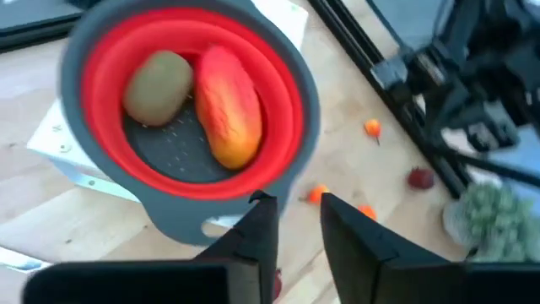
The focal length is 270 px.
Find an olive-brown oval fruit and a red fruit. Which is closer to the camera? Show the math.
Olive-brown oval fruit: pixel (160, 84), depth ~ 23.6 cm
Red fruit: pixel (420, 180), depth ~ 55.1 cm
Comparison: 23.6 < 55.1
Answer: olive-brown oval fruit
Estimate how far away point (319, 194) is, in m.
0.456
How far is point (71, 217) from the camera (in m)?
0.332
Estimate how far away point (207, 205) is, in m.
0.186
